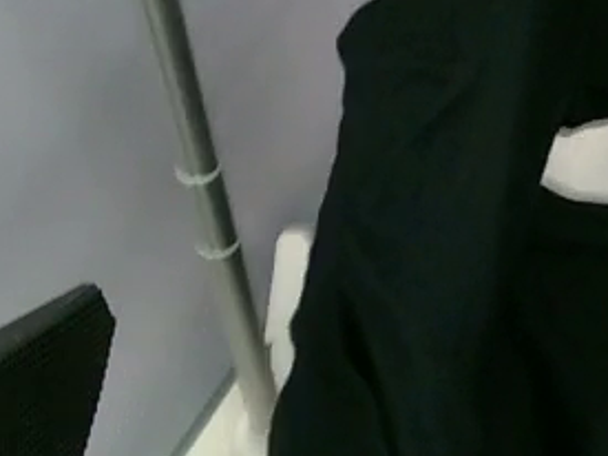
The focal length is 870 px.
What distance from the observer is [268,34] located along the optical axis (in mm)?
598

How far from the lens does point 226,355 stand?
71.5cm

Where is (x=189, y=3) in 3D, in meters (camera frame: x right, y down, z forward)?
(-0.067, -0.133, 0.513)

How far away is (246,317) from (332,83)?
0.275 meters

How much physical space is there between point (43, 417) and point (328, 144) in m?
0.630

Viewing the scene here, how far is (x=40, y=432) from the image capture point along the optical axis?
0.412 ft

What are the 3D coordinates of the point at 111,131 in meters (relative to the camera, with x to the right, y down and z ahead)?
(-0.109, -0.055, 0.502)

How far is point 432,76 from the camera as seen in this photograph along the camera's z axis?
0.924 ft

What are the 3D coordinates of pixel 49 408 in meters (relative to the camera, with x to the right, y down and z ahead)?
(-0.036, 0.026, 0.128)

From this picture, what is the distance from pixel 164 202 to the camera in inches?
22.68

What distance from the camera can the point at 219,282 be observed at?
46.9cm

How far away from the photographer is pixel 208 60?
0.554 metres

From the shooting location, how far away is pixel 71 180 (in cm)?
49.0

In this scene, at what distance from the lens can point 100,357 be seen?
151 mm
